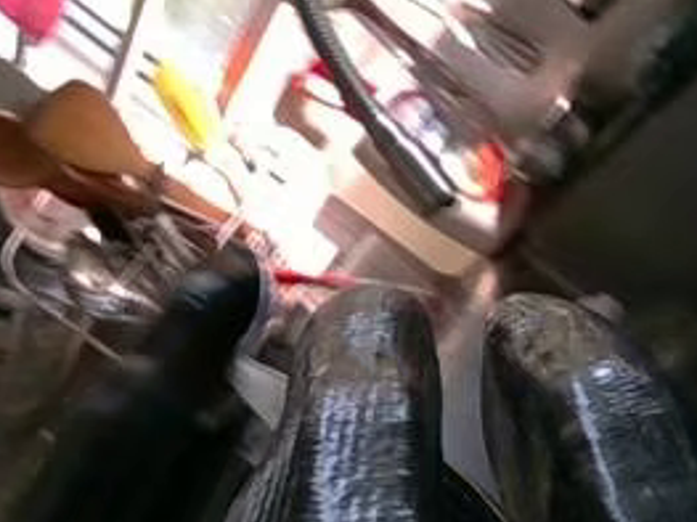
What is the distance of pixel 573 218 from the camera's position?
71.4 cm

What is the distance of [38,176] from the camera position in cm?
83.8

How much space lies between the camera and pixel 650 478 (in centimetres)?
6.5

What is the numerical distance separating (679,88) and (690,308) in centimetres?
16.5

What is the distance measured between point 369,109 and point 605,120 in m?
0.215

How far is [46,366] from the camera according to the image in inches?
42.08

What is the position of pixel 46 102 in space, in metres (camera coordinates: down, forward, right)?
(-0.122, 0.815, -0.231)

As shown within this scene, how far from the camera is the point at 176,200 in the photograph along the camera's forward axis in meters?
0.883

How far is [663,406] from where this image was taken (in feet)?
0.235

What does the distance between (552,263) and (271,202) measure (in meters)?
0.306

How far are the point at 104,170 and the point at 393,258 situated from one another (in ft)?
0.807

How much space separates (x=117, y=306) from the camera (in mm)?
852

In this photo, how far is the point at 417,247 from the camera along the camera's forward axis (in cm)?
84.8

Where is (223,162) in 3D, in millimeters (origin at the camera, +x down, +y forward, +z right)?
(-88, 956, -112)

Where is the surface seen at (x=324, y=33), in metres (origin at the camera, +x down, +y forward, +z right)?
(-0.117, 0.543, -0.012)

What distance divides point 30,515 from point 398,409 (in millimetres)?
188

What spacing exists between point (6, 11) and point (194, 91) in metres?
0.206

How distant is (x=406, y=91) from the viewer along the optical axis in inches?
30.20
